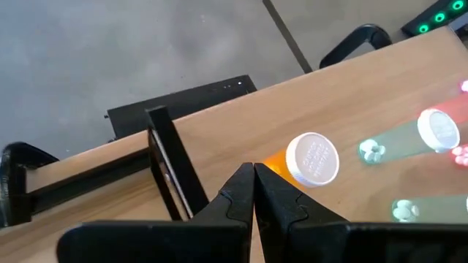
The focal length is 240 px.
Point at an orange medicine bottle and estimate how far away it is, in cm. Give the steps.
Position in the image: (304, 164)
Edge pixels: (290, 142), (321, 185)
Size in the image = √((321 - 290)² + (185 - 142)²) = 53 px
Physical size ≈ 2.5 cm
Depth = focal length · physical size / size in the image = 240 · 2.5 / 53 = 11.3 cm
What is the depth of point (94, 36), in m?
1.20
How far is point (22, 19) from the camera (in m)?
1.12
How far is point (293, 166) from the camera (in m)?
0.11
